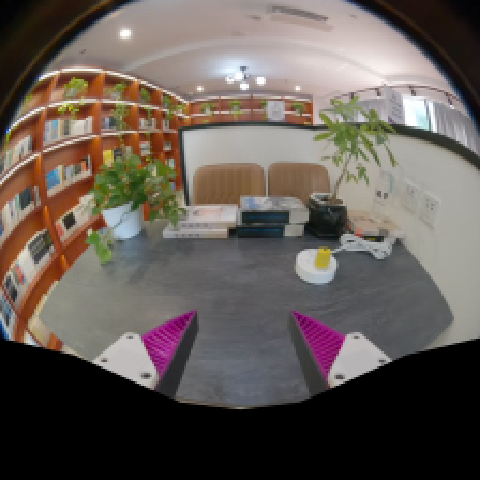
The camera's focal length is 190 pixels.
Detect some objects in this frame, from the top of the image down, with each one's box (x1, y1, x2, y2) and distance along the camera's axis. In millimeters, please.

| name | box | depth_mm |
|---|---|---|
| potted plant | [309, 96, 396, 236] | 427 |
| potted plant | [229, 101, 242, 120] | 3810 |
| potted plant | [86, 154, 186, 264] | 476 |
| brown leather chair | [191, 163, 266, 206] | 1023 |
| brown leather chair | [268, 163, 330, 204] | 1047 |
| book | [238, 195, 309, 225] | 529 |
| black plant pot | [306, 199, 347, 238] | 518 |
| white plant pot | [101, 201, 144, 240] | 588 |
| book | [178, 204, 238, 229] | 599 |
| book | [347, 210, 405, 238] | 538 |
| book | [163, 223, 229, 238] | 566 |
| book | [236, 223, 304, 238] | 554 |
| white cable | [332, 234, 392, 259] | 489 |
| yellow cylindrical object | [315, 249, 332, 270] | 368 |
| white round base | [296, 249, 339, 285] | 403 |

